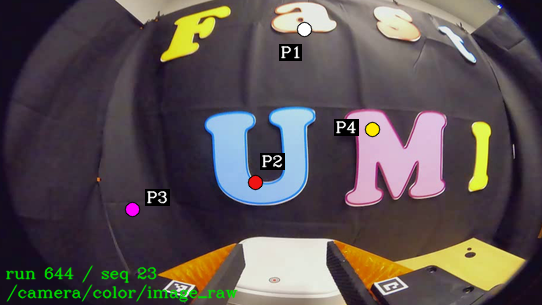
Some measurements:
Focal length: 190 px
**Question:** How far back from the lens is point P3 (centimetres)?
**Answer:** 55.8

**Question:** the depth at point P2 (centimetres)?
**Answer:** 54.5

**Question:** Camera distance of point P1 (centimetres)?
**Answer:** 49.4

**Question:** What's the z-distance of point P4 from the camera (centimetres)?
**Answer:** 47.2

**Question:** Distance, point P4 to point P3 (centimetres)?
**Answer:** 89.6

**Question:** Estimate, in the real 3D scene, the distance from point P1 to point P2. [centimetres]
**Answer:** 58.5

